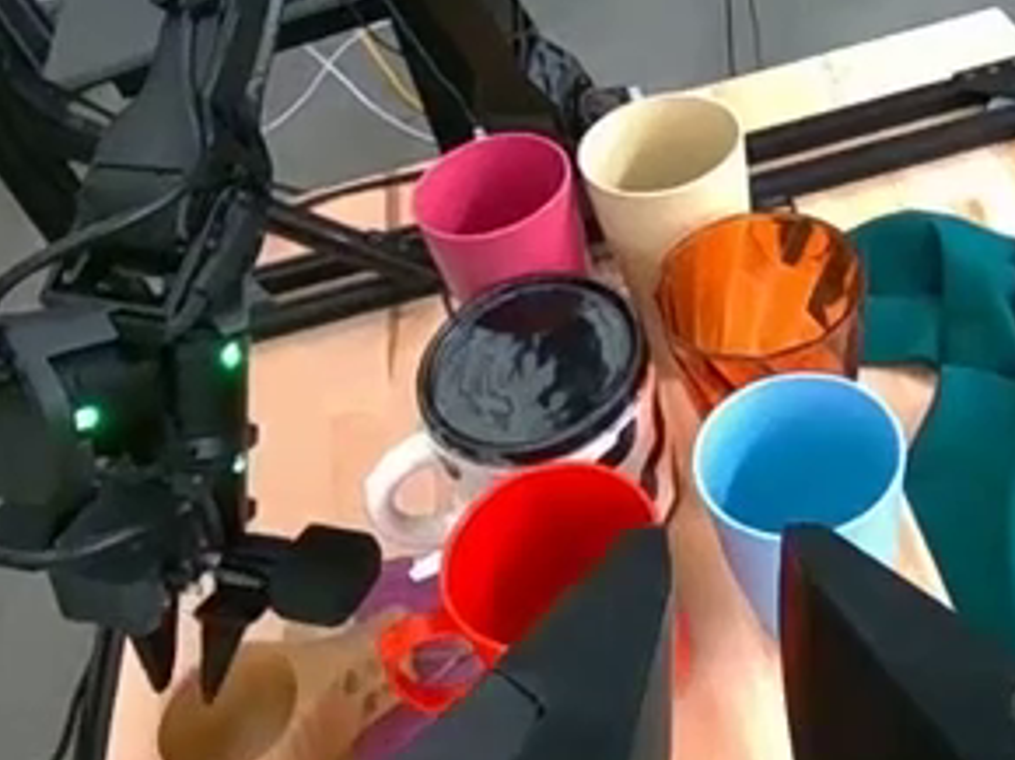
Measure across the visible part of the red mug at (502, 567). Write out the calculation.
True size ~ 11.4 cm
Edge pixels: (388, 670), (612, 469)
Apparent size = sqrt((612 - 388)**2 + (670 - 469)**2) = 301 px
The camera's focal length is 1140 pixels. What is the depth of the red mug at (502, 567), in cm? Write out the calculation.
Depth = focal length * true size / apparent size = 1140 * 11.4 / 301 = 43.2 cm
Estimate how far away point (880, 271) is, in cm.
79.6
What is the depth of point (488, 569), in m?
0.455
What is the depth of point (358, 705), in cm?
58.5
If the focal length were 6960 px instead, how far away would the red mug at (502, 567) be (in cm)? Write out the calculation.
Depth = focal length * true size / apparent size = 6960 * 11.4 / 301 = 263.6 cm
